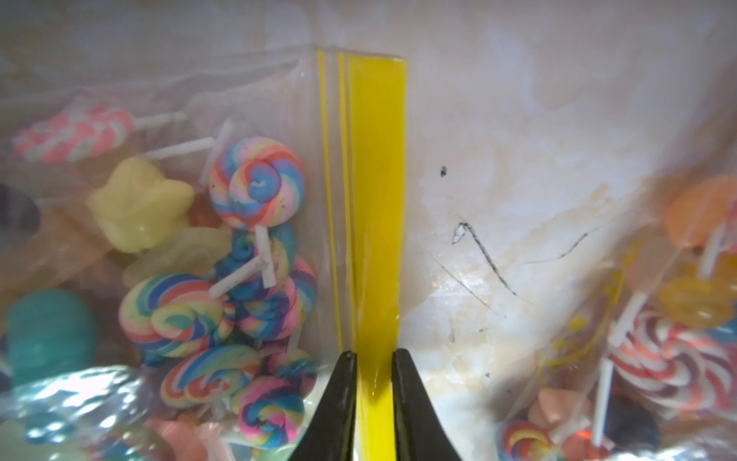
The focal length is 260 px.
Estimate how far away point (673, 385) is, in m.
0.082
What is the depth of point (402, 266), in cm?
9.2
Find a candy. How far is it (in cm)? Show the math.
Pixel: (255, 188)
Opposite edges: (209, 189), (303, 175)
Apparent size = sqrt((303 - 209)^2 + (189 - 175)^2) = 95 px
Real size: about 2.7 cm
Distance = focal length * real size / apparent size = 260 * 2.7 / 95 = 7.4 cm
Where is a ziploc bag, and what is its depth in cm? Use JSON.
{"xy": [171, 239], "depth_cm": 7.2}
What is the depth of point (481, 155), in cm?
8.3
